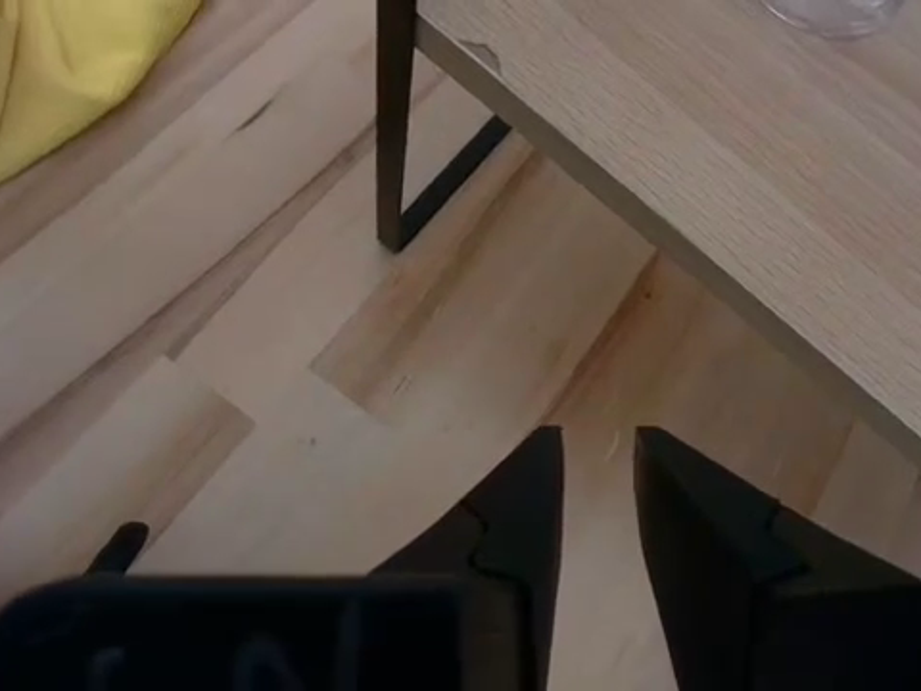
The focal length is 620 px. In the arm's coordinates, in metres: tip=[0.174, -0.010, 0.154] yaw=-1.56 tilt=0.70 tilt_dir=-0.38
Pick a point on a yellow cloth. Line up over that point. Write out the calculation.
Yellow cloth: at (35, 60)
Going straight down, the gripper lands at: (447, 505)
Offset right in the picture ~ -0.177 m
Offset up in the picture ~ 0.170 m
Picture right, in the arm's axes = (cos(yaw), sin(yaw)) = (cos(-1.56), sin(-1.56)) = (0.011, -1.000)
Picture up, in the arm's axes = (-sin(yaw), cos(yaw)) = (1.000, 0.011)
Move = offset right * picture right + offset up * picture up = -0.177 * (0.011, -1.000) + 0.170 * (1.000, 0.011) = (0.168, 0.179) m
Goal = tip + move = (0.174, -0.010) + (0.168, 0.179) = (0.342, 0.169) m
Distance to move = sqrt(0.168**2 + 0.179**2) = 0.245 m
Already lined up (within 0.02 m)? 0.245 >= 0.02, so no
